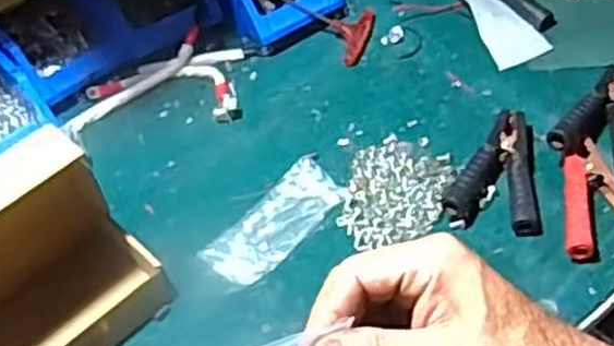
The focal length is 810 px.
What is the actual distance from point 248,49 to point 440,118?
246 mm

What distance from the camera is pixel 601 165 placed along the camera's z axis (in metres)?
0.731

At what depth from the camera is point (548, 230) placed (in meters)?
0.721

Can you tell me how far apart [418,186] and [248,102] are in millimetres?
223

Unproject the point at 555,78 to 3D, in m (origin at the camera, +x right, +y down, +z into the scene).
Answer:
(0.264, -0.100, 0.843)

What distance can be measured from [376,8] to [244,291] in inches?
15.75

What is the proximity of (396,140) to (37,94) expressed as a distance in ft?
1.224

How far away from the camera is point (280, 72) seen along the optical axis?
0.915 metres

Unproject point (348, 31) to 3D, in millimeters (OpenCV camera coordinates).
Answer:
(48, -160, 921)

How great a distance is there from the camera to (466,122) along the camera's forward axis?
2.714 ft

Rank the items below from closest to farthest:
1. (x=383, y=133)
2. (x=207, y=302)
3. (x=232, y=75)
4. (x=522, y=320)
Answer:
1. (x=522, y=320)
2. (x=207, y=302)
3. (x=383, y=133)
4. (x=232, y=75)

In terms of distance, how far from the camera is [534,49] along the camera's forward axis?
86.3 cm

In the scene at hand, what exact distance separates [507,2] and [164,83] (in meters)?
0.395

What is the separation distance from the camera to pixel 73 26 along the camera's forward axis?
965 millimetres

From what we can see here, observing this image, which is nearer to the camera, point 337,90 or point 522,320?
point 522,320

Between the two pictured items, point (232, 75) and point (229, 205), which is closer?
point (229, 205)

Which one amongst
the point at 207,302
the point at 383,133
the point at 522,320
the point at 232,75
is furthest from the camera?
the point at 232,75

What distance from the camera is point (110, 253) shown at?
789mm

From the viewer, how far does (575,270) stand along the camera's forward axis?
69.0 centimetres

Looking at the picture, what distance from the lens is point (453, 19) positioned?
3.063ft

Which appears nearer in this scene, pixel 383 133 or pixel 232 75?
pixel 383 133

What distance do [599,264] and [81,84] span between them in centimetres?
56.5

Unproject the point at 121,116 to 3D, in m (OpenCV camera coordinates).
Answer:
(-0.199, -0.061, 0.901)
